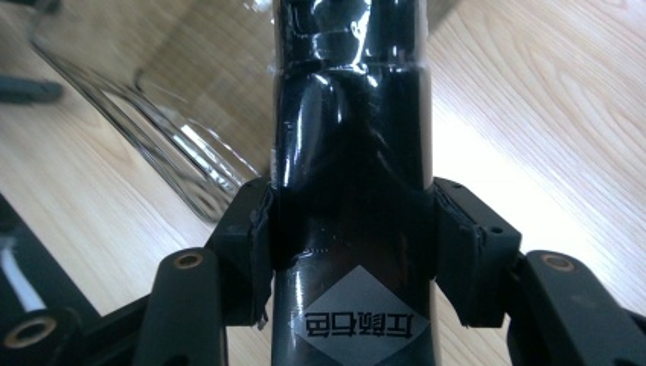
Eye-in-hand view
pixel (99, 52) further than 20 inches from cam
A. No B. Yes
A
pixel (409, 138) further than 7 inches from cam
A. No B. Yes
A
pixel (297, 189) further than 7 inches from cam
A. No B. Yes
A
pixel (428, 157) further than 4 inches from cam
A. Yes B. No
B
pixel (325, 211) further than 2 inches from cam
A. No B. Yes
B
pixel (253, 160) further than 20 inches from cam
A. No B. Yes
A
